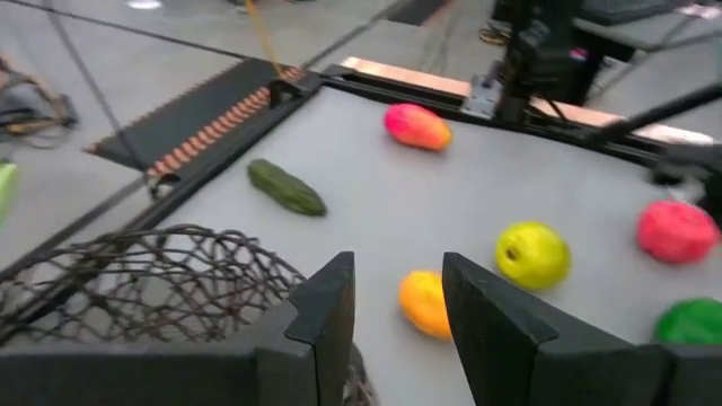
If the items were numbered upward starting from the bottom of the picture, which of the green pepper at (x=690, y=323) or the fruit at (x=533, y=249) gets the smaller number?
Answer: The green pepper
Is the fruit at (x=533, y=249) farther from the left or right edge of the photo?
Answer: Left
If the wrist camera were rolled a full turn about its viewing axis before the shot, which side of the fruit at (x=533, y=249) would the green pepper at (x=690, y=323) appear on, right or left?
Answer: Right
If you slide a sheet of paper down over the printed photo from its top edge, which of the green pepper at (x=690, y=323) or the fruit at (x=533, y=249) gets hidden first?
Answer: The fruit
